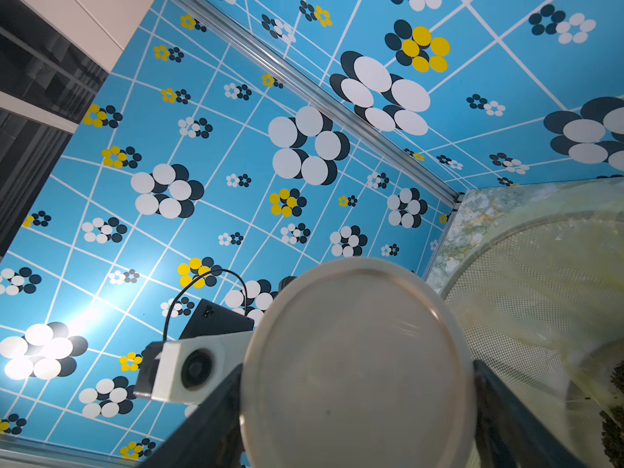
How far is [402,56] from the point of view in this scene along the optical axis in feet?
1.527

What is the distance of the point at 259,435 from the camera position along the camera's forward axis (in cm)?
8.4

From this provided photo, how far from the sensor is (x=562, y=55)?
0.300m

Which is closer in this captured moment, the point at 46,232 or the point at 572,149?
the point at 572,149

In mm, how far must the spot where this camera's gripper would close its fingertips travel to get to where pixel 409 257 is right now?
820

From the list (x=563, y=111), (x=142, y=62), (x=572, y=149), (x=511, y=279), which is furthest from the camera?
(x=142, y=62)

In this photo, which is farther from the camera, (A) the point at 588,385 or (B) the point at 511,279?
(A) the point at 588,385

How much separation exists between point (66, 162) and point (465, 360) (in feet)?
2.893

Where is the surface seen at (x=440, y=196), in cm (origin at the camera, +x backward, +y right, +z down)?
(-82.5, 43.6, -11.9)

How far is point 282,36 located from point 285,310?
707 millimetres

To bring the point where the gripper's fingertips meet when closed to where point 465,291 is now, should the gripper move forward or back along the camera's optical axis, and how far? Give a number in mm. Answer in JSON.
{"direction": "forward", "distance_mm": 204}

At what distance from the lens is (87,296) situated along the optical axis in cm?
72.6

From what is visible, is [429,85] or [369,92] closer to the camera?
[429,85]

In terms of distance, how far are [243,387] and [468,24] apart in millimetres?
487

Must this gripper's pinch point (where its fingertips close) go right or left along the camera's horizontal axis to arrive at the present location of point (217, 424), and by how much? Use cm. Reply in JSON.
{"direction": "left", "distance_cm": 4.1}

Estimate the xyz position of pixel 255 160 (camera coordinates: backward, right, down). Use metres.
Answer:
(-0.748, -0.147, -0.190)

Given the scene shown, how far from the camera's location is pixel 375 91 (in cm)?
59.7

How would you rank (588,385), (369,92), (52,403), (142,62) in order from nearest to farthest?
(588,385) → (369,92) → (142,62) → (52,403)

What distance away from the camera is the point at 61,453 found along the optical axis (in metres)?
0.751

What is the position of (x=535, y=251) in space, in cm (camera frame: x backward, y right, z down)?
(-24.8, 23.9, 1.7)

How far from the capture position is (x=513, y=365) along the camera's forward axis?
326 millimetres

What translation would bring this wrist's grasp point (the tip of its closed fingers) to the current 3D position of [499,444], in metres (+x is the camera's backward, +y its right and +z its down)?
(0.027, 0.038, 0.007)

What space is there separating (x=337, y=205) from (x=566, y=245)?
0.603 metres

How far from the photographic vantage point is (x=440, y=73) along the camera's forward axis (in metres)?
0.446

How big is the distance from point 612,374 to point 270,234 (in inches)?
28.58

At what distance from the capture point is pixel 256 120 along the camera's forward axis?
2.415ft

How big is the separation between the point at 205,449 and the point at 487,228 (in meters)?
0.720
